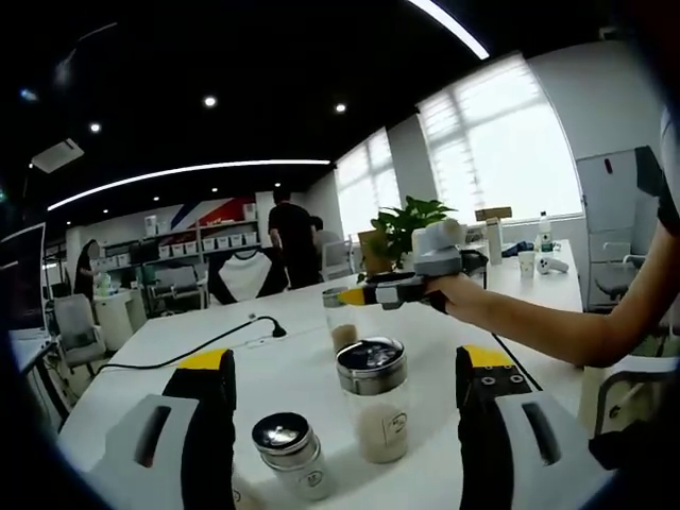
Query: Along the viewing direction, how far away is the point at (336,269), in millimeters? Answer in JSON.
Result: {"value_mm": 2608}
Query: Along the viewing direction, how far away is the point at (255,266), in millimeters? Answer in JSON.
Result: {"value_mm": 1171}
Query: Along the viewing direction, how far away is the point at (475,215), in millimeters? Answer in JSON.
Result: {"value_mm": 1565}
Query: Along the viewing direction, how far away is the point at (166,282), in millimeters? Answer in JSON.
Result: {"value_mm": 3419}
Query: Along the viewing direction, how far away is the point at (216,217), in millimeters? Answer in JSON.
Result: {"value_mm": 4482}
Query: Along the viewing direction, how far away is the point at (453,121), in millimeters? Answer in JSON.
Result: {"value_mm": 2108}
